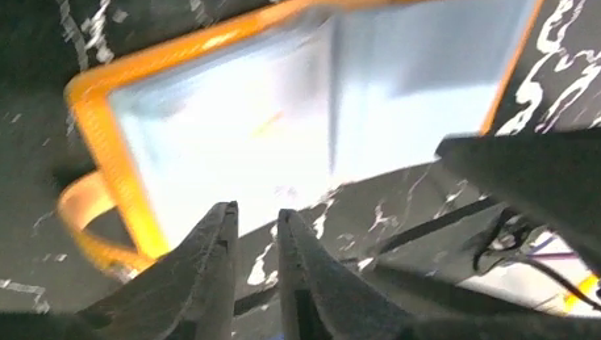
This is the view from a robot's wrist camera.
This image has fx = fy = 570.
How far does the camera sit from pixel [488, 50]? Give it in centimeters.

20.5 centimeters

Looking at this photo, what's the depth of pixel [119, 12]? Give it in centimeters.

14.0 centimeters

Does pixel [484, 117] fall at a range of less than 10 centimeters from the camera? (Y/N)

N

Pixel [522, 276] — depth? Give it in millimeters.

558 millimeters

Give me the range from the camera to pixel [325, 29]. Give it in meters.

0.171 meters

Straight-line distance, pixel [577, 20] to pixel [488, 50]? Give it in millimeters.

87 millimeters

